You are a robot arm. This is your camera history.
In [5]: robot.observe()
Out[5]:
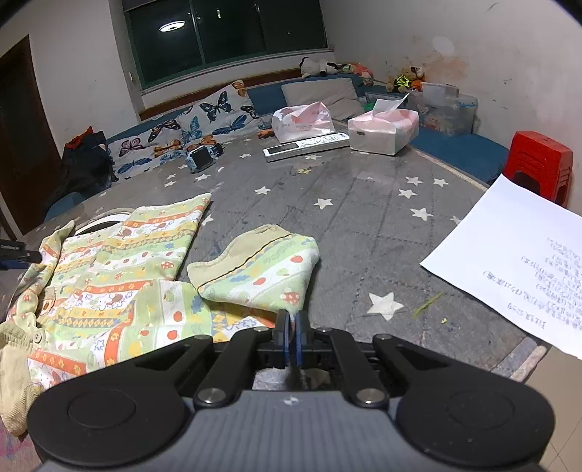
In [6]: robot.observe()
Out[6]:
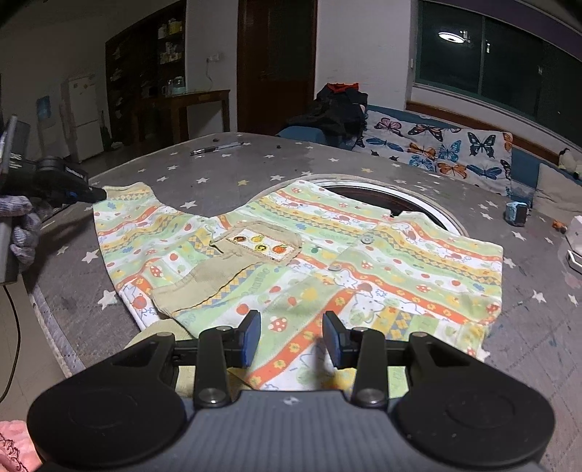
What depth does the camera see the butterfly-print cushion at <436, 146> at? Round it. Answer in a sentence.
It's 158 centimetres away.
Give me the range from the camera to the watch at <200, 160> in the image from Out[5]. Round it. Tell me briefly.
Roughly 48 centimetres from the viewpoint.
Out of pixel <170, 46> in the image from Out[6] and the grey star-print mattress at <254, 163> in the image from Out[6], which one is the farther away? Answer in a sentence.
That would be pixel <170, 46> in the image from Out[6].
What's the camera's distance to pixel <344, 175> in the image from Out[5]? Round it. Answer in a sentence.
The camera is 36 centimetres from pixel <344, 175> in the image from Out[5].
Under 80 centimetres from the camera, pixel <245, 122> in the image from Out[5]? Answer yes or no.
no
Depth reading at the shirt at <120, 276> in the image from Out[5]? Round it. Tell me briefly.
Looks like 25 centimetres.
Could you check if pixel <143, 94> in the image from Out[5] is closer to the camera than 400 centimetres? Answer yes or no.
yes
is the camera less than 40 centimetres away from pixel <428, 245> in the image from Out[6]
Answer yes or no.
yes
